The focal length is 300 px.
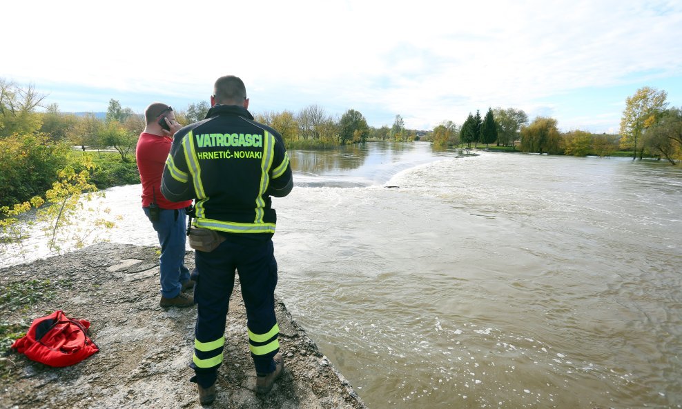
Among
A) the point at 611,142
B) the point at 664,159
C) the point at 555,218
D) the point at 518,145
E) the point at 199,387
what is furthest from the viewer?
the point at 518,145

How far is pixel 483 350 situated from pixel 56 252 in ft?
27.4

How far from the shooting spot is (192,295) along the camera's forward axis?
3.62 metres

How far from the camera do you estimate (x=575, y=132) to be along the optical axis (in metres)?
55.4

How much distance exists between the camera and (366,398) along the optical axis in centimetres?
303

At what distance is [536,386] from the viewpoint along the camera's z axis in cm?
325

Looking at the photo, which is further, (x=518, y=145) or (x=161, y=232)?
(x=518, y=145)

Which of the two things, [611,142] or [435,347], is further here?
[611,142]

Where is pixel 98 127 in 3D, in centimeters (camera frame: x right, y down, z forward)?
(-2351, -742, 2930)

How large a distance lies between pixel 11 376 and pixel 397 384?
3.33m

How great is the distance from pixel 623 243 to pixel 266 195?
9.97 m

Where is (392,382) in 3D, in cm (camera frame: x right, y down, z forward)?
(55, 192, 326)

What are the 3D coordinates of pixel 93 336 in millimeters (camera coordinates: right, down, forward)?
(-2399, 1278, 2932)

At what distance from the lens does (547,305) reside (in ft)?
16.1

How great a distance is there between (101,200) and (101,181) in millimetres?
3645

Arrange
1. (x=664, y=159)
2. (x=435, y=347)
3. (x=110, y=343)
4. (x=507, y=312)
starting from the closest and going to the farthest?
1. (x=110, y=343)
2. (x=435, y=347)
3. (x=507, y=312)
4. (x=664, y=159)

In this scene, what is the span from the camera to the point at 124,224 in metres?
8.99

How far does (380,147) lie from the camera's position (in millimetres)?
68938

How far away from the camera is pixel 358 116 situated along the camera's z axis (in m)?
75.7

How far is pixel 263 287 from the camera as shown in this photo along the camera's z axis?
2.19m

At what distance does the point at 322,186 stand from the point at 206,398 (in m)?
14.5

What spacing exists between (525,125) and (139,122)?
81952 mm

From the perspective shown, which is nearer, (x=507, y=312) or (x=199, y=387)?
(x=199, y=387)
